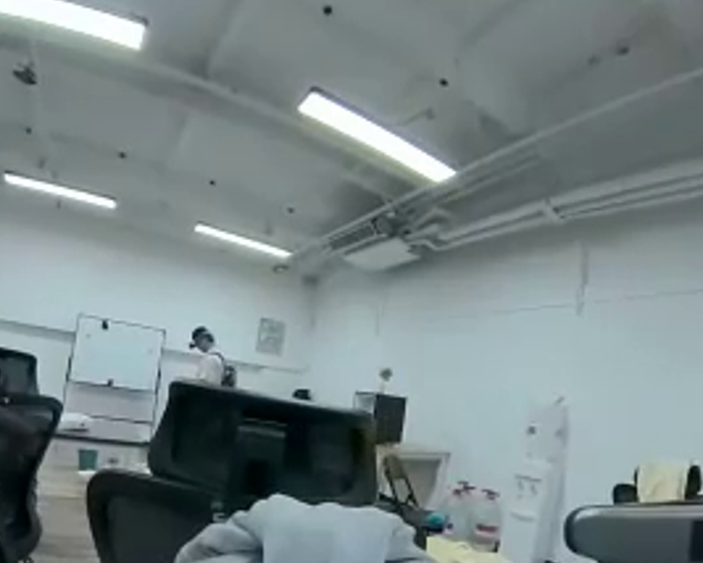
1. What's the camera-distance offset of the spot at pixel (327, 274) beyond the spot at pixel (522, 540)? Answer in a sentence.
Relative to the camera, the spot at pixel (327, 274) is deeper than the spot at pixel (522, 540) by 3.76 m.
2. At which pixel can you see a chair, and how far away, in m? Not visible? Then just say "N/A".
(261, 451), 0.45 m
